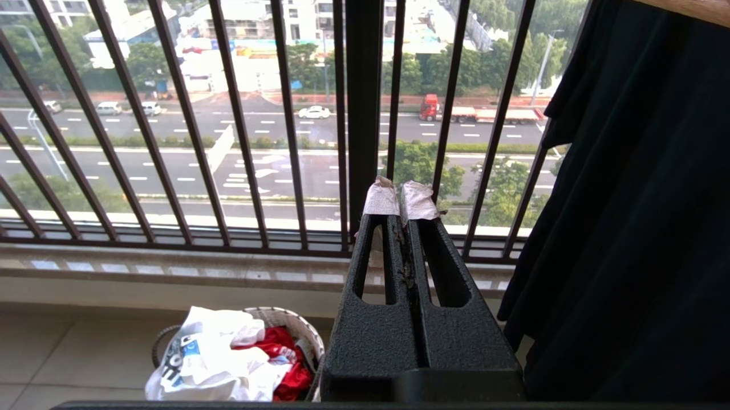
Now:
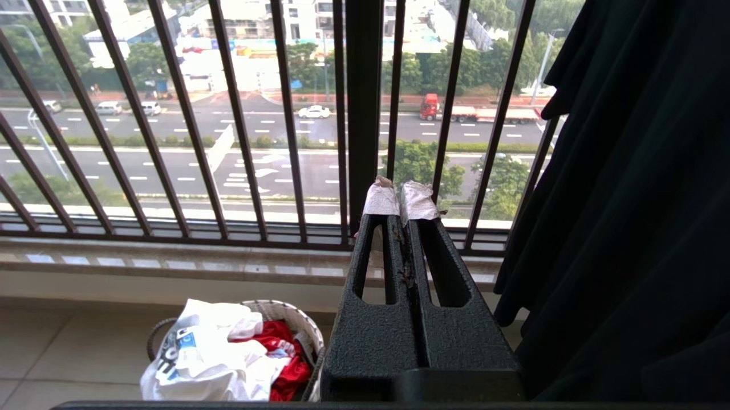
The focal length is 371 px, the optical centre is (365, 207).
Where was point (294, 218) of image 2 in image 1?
[295, 225]
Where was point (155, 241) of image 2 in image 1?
[159, 247]
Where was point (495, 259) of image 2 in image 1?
[493, 266]
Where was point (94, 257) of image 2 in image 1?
[99, 263]
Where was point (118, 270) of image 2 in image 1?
[122, 276]
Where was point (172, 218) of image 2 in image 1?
[175, 225]
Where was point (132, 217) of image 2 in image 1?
[136, 224]
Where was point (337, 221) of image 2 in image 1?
[338, 226]
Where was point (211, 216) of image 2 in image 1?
[213, 223]
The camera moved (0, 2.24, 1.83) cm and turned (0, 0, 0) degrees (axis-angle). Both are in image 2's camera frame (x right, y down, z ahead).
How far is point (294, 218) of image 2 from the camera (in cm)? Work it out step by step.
Same point in image 1: (295, 225)
Lens distortion: small
Without the rotation = (295, 225) rotated by (0, 0, 0) degrees = (295, 225)
Disparity in y = 225 - 218 = 7 px, too small to triangulate
Estimated depth ≈ 117.1 cm
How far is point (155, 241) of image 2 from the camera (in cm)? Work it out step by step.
Same point in image 1: (159, 247)
Lens distortion: small
Without the rotation = (159, 247) rotated by (0, 0, 0) degrees = (159, 247)
Disparity in y = 247 - 241 = 6 px, too small to triangulate
Estimated depth ≈ 117.7 cm
